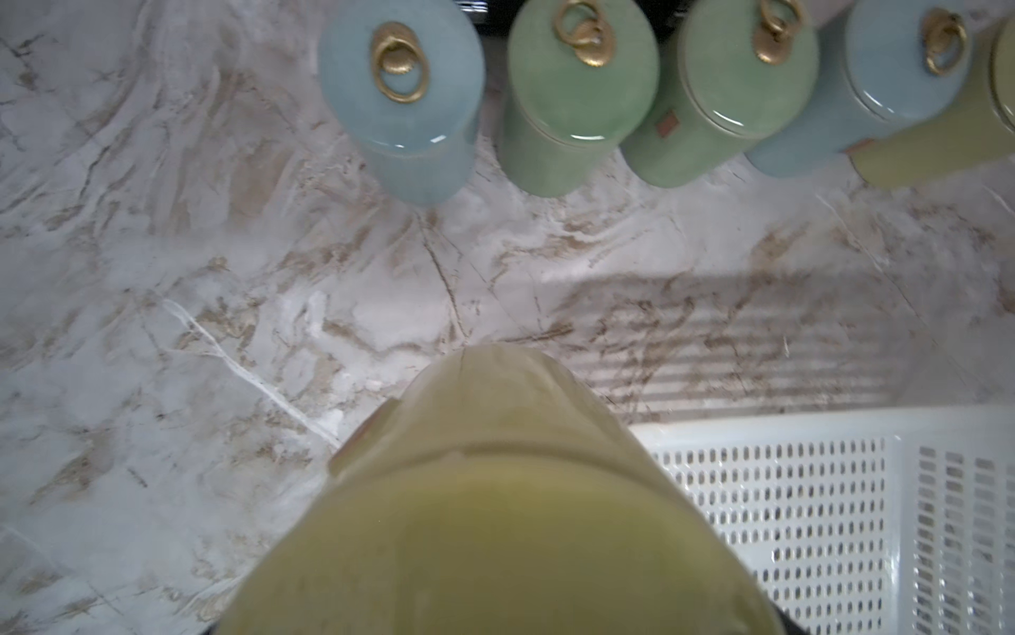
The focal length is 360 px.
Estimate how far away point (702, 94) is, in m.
0.18
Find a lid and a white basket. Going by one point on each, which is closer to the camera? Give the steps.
Lid: at (431, 41), depth ≈ 16.4 cm
White basket: at (861, 506), depth ≈ 29.4 cm
Depths: 16.4 < 29.4
Closer to the camera: lid
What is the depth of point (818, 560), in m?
0.29
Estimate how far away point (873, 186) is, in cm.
29.3
